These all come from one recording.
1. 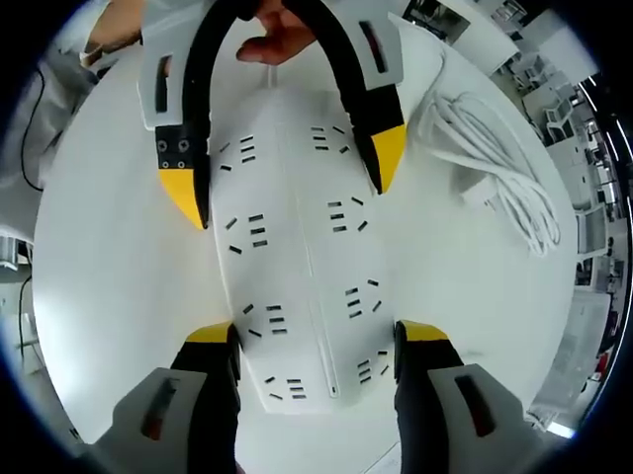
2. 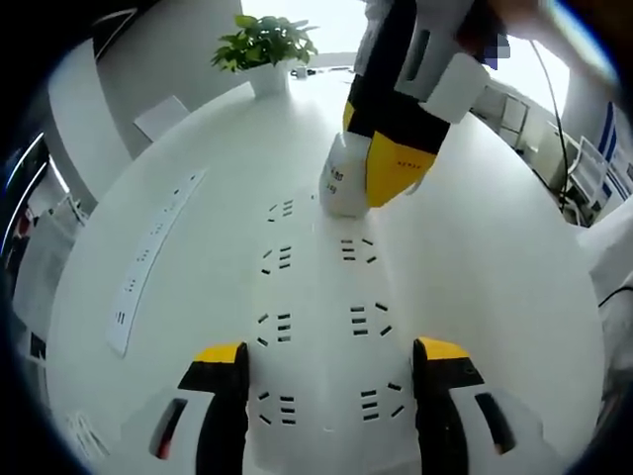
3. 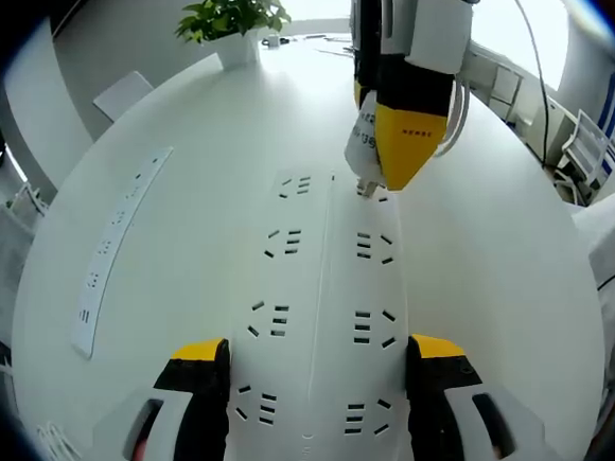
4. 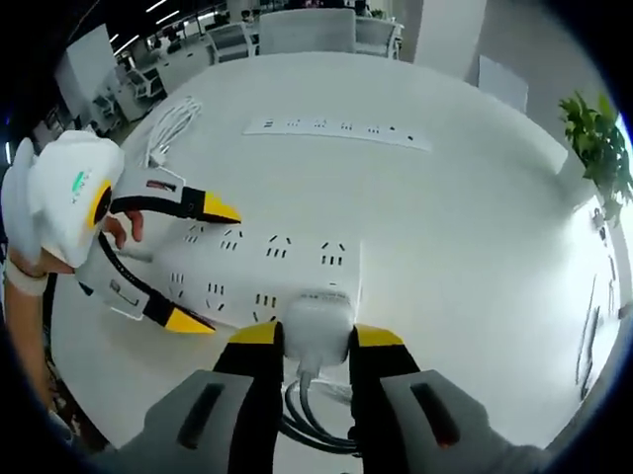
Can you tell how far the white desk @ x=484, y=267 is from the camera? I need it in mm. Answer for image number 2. 141 millimetres
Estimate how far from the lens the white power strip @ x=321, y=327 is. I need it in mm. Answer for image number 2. 98 millimetres
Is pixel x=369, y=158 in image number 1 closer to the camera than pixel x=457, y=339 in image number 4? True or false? true
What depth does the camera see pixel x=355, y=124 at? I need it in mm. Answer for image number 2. 118 millimetres
